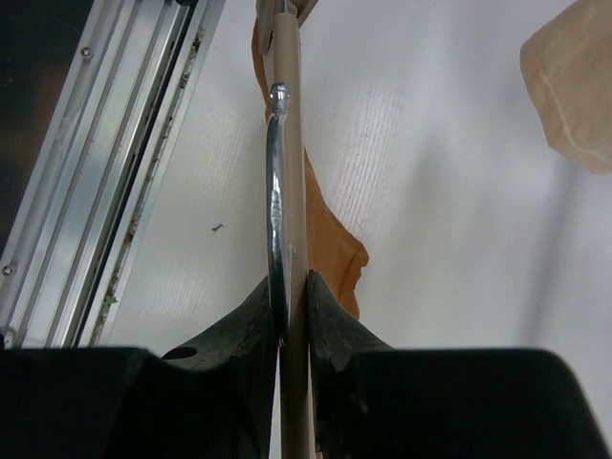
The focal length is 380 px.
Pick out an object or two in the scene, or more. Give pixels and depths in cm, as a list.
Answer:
- wooden bar [290,115]: 14.1 cm

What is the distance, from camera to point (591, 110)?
9.24 inches

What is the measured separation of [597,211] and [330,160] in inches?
11.49

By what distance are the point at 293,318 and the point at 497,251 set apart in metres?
0.340

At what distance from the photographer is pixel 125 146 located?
39.9 centimetres

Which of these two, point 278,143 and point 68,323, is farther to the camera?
point 68,323

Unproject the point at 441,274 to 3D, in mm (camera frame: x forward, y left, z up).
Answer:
(393, -139, -44)

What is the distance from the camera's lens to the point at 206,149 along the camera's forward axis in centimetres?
39.7

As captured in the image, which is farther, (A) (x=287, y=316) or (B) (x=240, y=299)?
(B) (x=240, y=299)

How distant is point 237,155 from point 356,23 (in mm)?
194

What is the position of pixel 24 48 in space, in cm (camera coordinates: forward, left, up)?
(39.9, 30.3, 19.7)

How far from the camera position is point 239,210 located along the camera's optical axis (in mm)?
394

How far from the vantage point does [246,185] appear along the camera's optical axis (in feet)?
1.297

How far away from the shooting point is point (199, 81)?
403 millimetres

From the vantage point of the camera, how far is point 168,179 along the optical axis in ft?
1.297

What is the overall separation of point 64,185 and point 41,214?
0.038 meters

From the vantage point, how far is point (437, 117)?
40.5 cm
